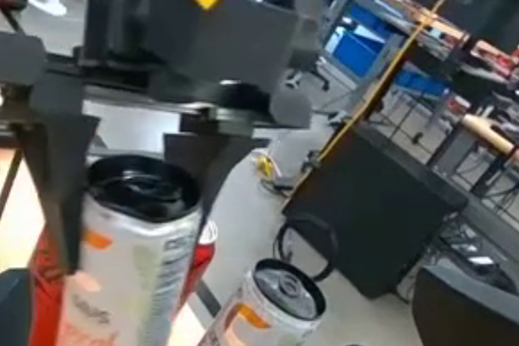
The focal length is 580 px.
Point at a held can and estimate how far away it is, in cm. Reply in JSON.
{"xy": [109, 329], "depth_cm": 26.9}
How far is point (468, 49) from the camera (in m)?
2.625
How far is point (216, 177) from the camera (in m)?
0.288
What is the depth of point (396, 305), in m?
2.568
